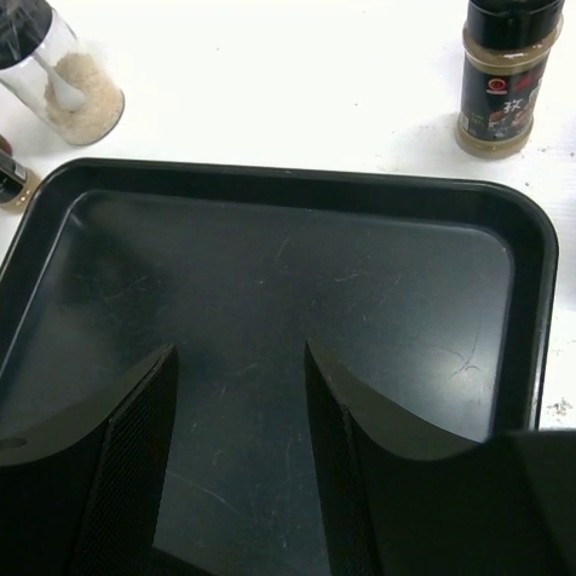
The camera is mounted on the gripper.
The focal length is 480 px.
(1) How far must the end effector move forward until its tips are level with the black lid seen at [502, 22]? Use centimeters. Tell me briefly.
Solution: 12.7 cm more.
(2) In this image, how far are the gripper's fingertips from the tray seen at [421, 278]? Use centimeters. Tell me briefly.
Solution: 15.0 cm from the fingertips.
(3) Does the direction the gripper faces take it within 5 cm of the black lid seen at [502, 22]? Write 1 for yes and 0 for no.
Solution: 0
